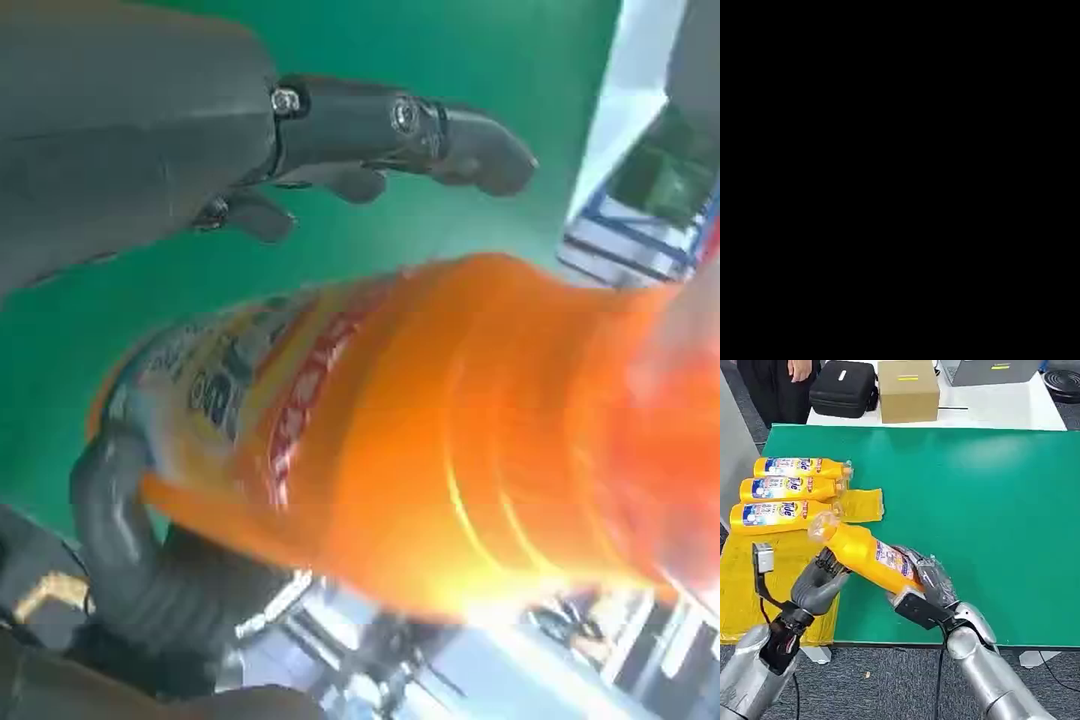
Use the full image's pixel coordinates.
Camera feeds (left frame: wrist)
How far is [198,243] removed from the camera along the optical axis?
38.4 centimetres

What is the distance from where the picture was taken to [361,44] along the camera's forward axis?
0.417 metres

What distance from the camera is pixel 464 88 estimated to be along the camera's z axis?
536mm

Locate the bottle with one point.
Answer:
(454, 422)

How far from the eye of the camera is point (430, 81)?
49.2 centimetres

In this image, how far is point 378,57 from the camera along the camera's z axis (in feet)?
1.429

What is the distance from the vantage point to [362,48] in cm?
41.9
